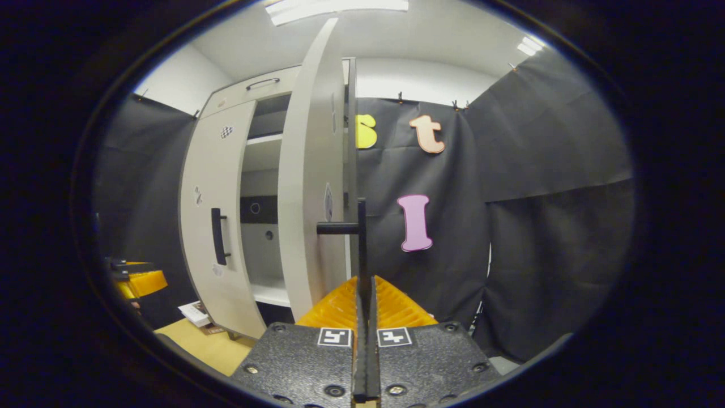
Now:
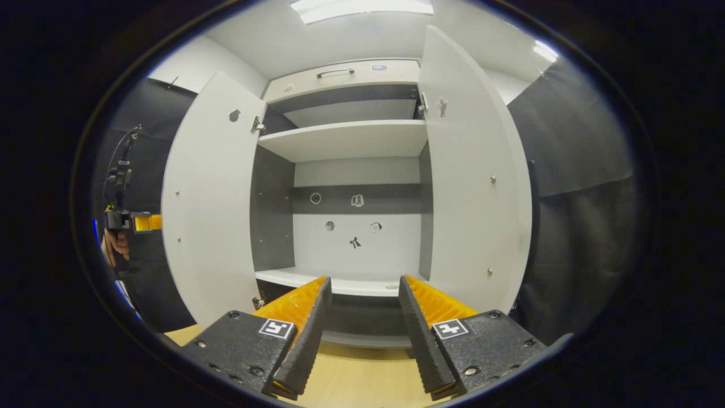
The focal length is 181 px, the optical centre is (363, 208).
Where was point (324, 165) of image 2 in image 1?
[262, 175]
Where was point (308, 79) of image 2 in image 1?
[239, 91]
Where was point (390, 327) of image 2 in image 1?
hidden
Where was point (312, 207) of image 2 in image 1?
[253, 216]
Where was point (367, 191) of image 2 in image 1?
hidden
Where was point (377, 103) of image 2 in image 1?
hidden
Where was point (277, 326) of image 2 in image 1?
on the gripper
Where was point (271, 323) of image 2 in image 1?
on the gripper
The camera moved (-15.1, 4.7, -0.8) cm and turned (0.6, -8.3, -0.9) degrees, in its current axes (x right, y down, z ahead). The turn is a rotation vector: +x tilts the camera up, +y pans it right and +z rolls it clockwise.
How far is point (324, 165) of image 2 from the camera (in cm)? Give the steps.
In image 1: (262, 175)
Lens distortion: too large to triangulate
Depth ≈ 70.6 cm
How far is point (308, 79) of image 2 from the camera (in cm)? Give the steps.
In image 1: (239, 91)
Lens distortion: too large to triangulate
Depth ≈ 41.0 cm
